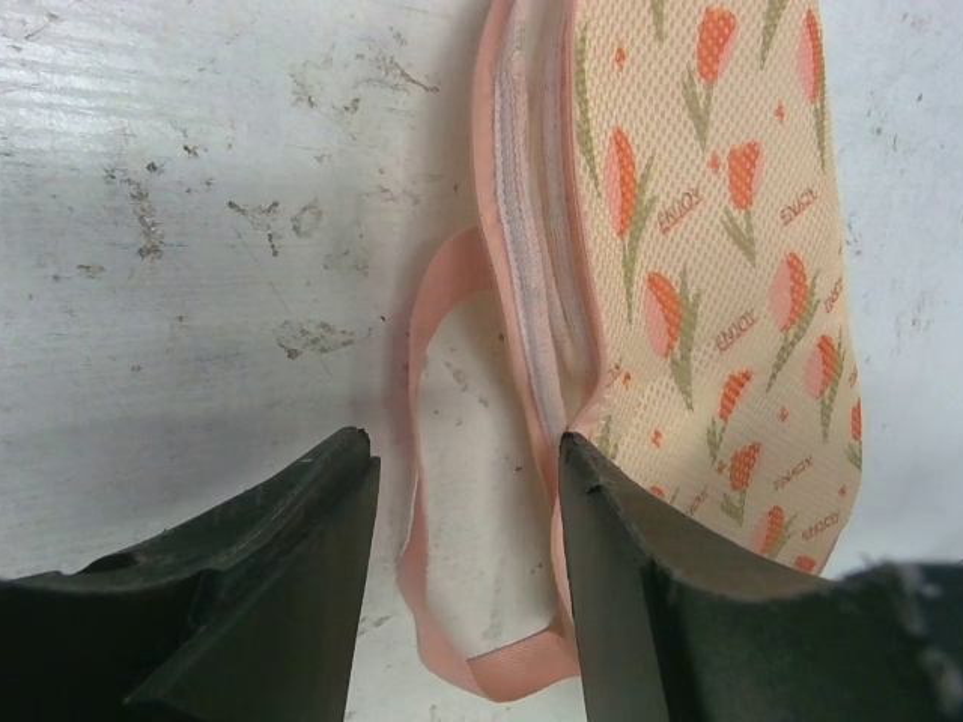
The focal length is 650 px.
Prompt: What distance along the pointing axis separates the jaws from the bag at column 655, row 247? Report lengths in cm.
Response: 7.9cm

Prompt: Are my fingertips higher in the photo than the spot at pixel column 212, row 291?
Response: No

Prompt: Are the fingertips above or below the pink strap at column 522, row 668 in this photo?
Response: Above

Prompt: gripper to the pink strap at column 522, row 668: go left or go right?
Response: Right

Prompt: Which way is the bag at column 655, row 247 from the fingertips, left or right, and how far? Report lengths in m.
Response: 0.058m to the right

